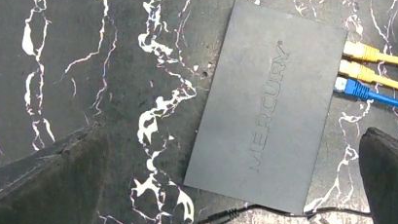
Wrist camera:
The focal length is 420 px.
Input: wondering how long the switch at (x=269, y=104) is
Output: The actual length of the switch at (x=269, y=104) is close to 0.157 metres.
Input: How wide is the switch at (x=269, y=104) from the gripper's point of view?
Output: The span of the switch at (x=269, y=104) from edge to edge is 0.098 metres.
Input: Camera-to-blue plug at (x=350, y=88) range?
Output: In this image, the depth of the blue plug at (x=350, y=88) is roughly 0.359 metres.
